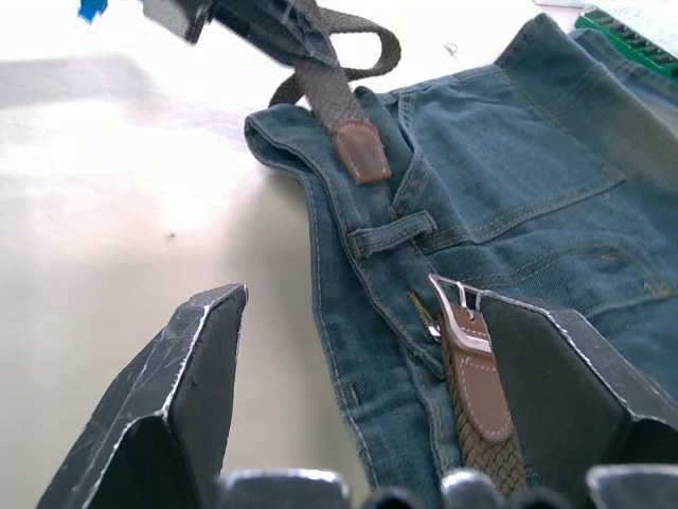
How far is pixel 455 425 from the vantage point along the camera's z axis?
0.166 meters

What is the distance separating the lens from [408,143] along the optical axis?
10.71 inches

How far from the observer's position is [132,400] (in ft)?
0.202

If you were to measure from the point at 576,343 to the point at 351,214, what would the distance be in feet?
0.480

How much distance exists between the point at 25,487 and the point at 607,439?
18.0 centimetres

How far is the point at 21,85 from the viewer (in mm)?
274

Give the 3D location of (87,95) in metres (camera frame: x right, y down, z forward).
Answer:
(-0.172, -0.108, 0.280)

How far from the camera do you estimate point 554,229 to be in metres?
0.257

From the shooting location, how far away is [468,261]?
22.5cm

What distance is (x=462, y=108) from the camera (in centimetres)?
33.0

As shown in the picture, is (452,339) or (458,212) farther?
(458,212)

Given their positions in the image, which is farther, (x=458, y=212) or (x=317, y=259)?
(x=458, y=212)

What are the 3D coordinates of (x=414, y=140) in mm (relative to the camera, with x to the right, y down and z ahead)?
(49, -75, 275)

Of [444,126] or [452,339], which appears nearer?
[452,339]

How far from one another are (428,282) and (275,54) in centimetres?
15.1

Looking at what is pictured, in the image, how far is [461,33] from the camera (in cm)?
43.0

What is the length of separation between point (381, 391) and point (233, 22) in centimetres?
20.6

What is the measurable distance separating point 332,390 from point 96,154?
0.198 metres

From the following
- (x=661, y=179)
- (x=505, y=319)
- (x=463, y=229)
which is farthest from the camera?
(x=661, y=179)

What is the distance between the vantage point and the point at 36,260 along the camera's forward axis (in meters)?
0.200

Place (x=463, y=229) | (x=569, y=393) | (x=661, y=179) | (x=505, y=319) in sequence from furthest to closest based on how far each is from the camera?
(x=661, y=179) → (x=463, y=229) → (x=505, y=319) → (x=569, y=393)

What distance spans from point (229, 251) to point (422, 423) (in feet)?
0.418

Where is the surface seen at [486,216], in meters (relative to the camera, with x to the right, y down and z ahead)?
(0.090, -0.023, 0.254)
